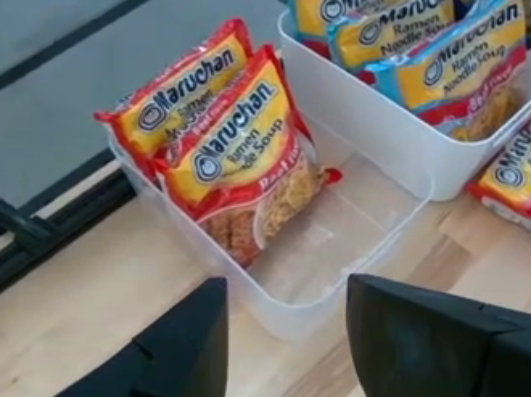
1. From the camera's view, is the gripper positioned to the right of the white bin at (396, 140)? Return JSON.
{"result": false}
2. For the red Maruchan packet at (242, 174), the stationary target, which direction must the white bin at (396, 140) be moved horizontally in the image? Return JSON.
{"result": "left"}
